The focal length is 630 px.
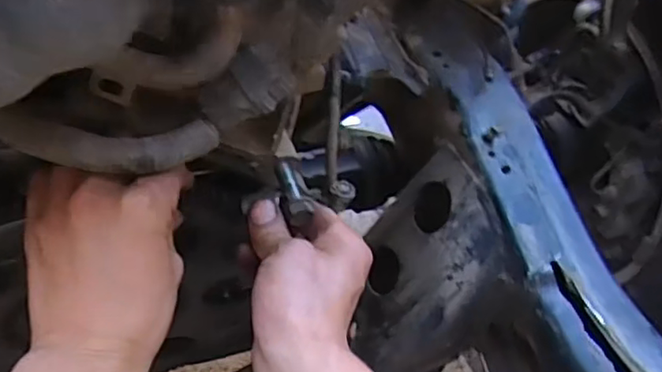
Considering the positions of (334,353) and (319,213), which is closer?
(334,353)

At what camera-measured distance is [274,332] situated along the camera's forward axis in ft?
1.09

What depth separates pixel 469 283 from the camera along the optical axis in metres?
0.59

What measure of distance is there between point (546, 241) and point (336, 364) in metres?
0.31

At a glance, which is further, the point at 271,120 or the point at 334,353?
the point at 271,120

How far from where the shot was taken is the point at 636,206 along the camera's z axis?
2.883 ft

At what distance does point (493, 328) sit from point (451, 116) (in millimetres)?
208

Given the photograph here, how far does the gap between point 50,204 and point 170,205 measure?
0.06 metres

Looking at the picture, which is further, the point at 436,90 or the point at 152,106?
the point at 436,90

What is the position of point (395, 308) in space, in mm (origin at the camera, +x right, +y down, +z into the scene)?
(66, 129, 650)

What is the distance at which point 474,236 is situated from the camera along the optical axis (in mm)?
587

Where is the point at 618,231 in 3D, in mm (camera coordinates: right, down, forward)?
(399, 67, 908)

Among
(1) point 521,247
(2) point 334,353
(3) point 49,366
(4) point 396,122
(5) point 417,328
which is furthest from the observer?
(4) point 396,122

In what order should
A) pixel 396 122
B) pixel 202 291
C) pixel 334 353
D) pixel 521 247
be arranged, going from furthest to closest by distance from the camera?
pixel 396 122
pixel 521 247
pixel 202 291
pixel 334 353

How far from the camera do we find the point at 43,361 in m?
0.27

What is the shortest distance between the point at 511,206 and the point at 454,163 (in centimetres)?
7.4

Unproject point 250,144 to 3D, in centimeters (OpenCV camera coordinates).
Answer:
(-5.3, -2.6, 40.9)

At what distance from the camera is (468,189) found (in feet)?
1.96

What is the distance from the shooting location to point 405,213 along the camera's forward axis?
0.65 m

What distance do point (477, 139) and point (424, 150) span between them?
0.08m

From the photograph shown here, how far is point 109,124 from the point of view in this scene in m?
0.34

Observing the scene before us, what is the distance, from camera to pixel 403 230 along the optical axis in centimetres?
65.0

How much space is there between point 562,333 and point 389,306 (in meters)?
0.18
